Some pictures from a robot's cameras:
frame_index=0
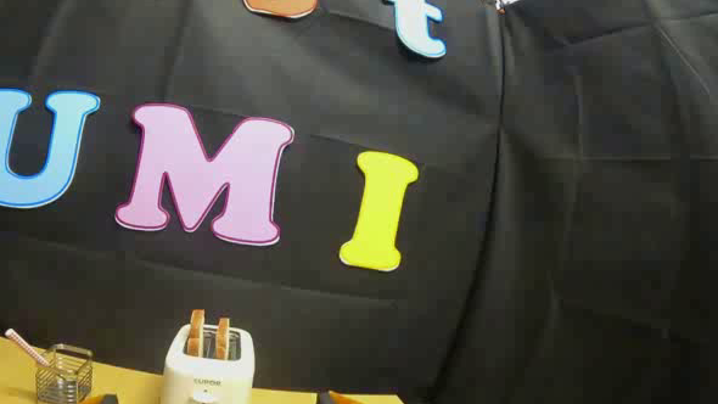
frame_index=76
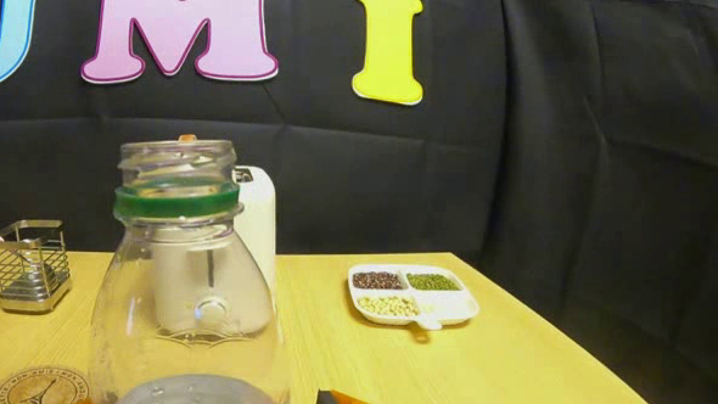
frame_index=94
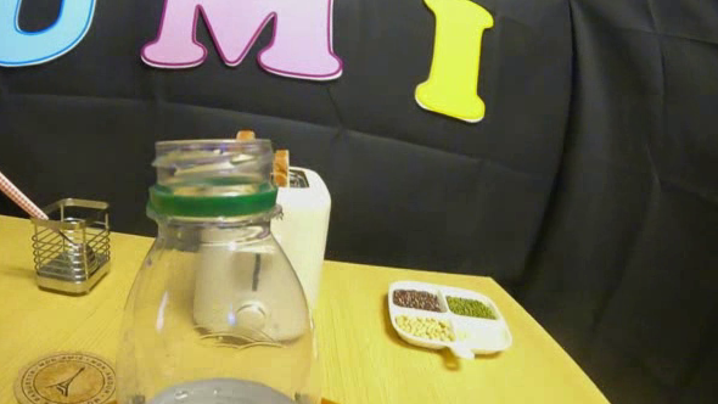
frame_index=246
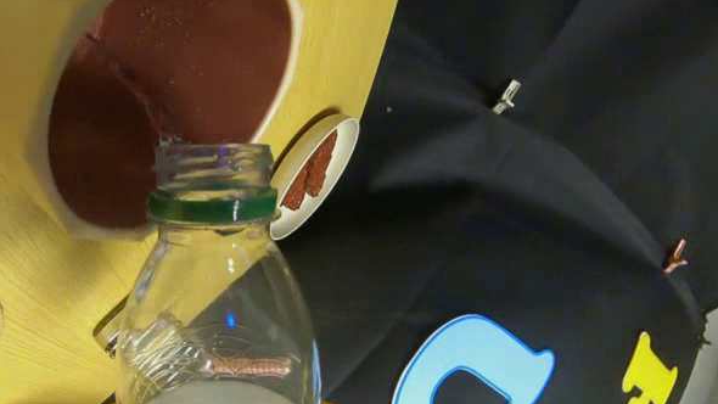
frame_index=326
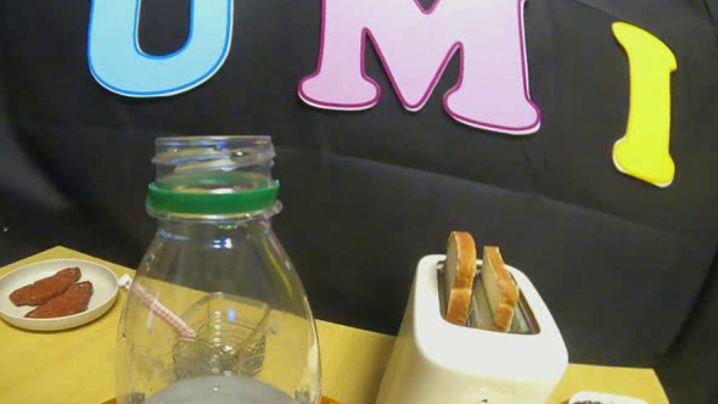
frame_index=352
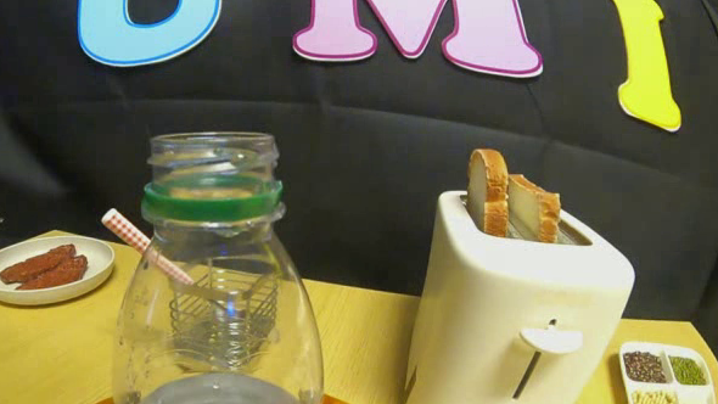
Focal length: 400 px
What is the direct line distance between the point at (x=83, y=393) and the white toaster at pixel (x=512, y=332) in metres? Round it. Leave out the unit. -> 0.32
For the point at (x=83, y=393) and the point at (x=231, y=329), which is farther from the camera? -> point at (x=83, y=393)
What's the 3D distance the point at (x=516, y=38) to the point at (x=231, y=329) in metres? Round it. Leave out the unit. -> 0.58
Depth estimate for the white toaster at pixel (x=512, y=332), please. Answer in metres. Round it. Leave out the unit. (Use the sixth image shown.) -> 0.20
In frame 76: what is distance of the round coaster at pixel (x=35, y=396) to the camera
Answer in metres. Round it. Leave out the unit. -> 0.19
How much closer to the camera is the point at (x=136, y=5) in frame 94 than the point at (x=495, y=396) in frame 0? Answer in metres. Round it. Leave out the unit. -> 0.34
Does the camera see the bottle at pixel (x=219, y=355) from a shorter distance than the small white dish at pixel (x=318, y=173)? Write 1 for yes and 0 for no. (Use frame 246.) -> 1
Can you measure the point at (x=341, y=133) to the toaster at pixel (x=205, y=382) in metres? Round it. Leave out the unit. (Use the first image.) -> 0.68
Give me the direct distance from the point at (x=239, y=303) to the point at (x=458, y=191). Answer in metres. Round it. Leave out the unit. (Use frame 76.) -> 0.82
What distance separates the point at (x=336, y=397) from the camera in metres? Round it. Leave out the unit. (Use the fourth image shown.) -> 0.56
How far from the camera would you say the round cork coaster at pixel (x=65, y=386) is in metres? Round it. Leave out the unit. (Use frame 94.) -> 0.21
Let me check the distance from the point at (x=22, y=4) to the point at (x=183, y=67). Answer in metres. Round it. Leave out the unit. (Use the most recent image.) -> 0.51
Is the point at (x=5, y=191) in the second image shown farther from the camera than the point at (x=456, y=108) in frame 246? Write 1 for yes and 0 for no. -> 0
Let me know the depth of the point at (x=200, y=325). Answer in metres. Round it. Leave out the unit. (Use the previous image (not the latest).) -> 0.08
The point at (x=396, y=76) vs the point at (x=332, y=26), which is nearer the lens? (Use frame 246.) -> point at (x=332, y=26)
